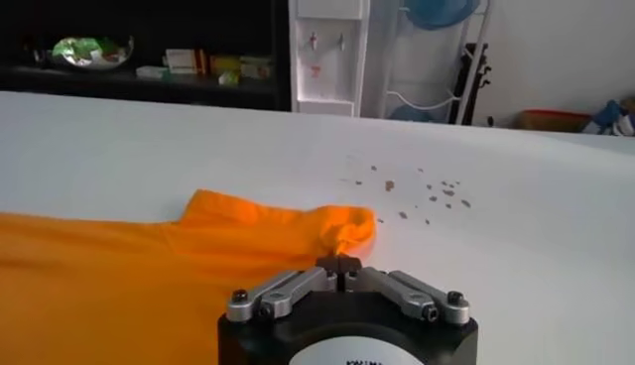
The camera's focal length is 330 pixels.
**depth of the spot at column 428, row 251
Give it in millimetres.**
I'd estimate 245mm.

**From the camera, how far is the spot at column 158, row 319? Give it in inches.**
7.6in, roughly.

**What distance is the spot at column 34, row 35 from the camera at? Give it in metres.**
Maybe 1.732m.

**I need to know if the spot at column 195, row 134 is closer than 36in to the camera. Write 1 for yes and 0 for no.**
1

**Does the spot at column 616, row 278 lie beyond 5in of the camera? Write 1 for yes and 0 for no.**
1

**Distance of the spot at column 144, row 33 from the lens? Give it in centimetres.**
166.1cm, roughly.

